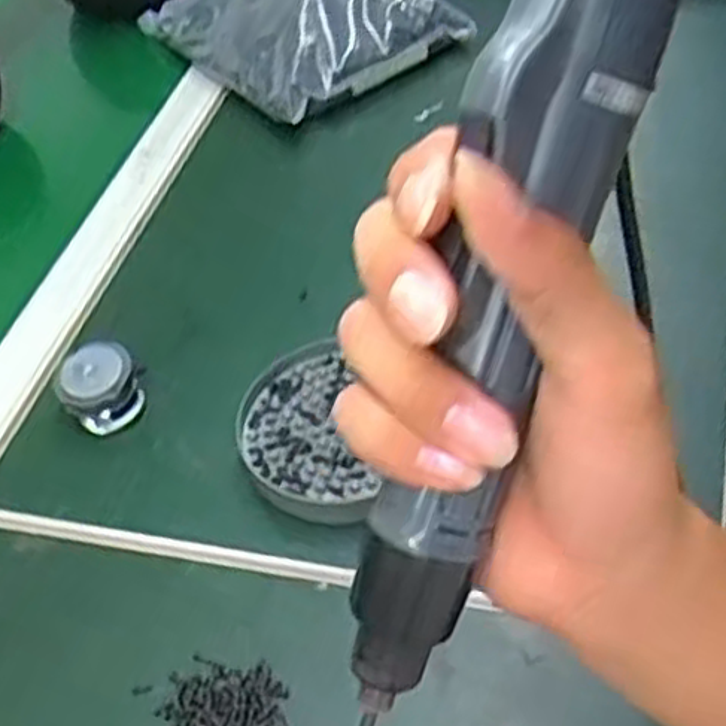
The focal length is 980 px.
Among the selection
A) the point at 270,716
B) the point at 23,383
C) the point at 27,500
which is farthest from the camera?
the point at 23,383

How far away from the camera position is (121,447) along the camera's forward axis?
0.56 meters

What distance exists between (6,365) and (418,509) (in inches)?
18.32

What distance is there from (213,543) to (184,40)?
486 millimetres

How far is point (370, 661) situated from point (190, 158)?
549mm

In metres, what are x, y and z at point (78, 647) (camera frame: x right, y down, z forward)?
(-0.138, 0.139, 0.481)

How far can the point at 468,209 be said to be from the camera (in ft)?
0.69

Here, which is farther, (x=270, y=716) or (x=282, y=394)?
(x=282, y=394)

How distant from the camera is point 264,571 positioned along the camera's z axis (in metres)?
0.49

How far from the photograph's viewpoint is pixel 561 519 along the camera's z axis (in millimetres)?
243

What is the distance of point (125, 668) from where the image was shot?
46.9 cm

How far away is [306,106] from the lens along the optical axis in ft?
2.45

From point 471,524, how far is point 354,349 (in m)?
0.05

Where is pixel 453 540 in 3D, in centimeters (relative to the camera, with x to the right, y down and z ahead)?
(2.3, 4.5, 24.7)

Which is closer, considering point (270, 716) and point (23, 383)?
point (270, 716)

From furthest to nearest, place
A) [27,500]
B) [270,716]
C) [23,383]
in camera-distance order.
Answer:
[23,383] → [27,500] → [270,716]

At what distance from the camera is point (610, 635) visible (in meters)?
0.27

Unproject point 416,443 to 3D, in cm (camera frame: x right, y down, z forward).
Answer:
(1.3, 2.0, 23.5)

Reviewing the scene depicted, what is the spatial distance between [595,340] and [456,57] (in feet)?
2.03

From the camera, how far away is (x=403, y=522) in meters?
0.25

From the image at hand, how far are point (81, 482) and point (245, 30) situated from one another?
416 mm

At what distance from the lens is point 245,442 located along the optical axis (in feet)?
1.76
